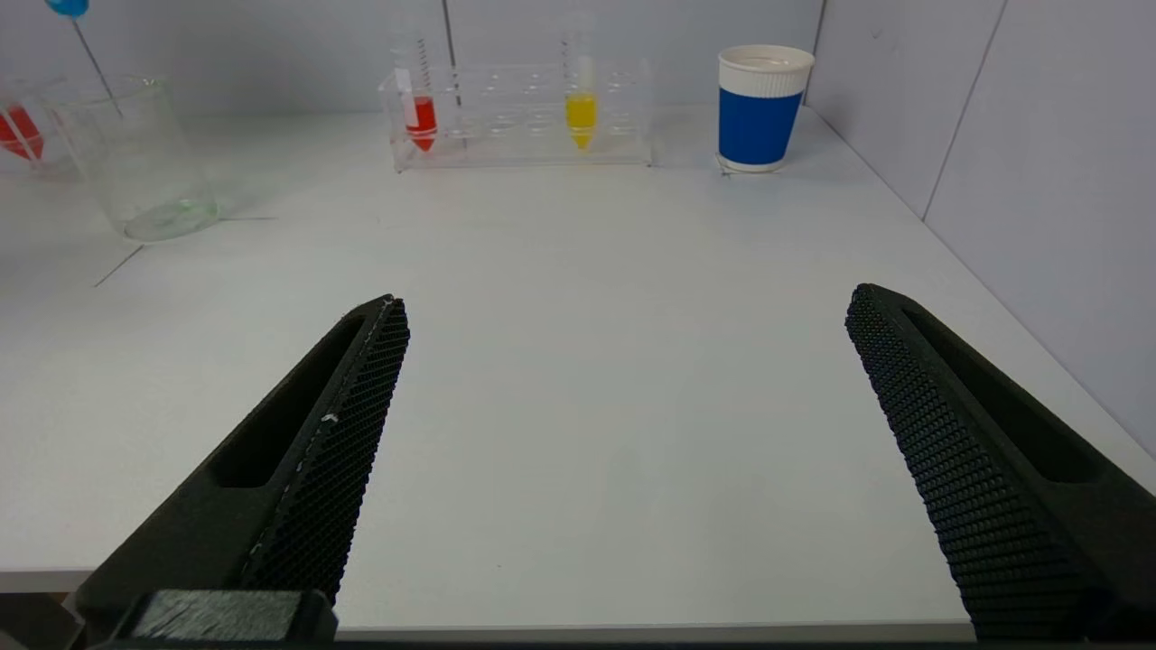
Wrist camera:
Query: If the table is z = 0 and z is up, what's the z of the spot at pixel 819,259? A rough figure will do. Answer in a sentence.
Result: It's 0 in up.
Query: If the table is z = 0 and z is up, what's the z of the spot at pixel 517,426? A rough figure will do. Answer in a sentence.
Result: It's 0 in up.
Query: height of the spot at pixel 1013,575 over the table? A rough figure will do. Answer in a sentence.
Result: It's 6 in up.
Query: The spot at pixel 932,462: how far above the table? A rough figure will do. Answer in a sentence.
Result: It's 6 in up.
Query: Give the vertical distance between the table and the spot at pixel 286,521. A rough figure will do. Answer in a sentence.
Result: It's 6 in up.
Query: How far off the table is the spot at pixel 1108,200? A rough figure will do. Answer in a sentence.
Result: It's 3 in up.
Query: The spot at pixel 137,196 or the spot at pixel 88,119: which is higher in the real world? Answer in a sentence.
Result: It's the spot at pixel 88,119.
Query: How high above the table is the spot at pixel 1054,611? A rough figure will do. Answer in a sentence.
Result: It's 6 in up.
